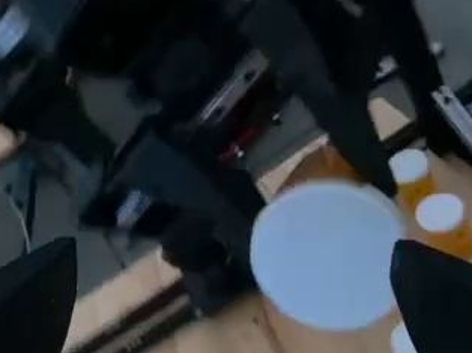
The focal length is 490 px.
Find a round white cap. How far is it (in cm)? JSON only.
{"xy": [329, 227], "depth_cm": 13.8}
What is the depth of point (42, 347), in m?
0.09
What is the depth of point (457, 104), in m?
0.60
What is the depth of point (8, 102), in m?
0.49
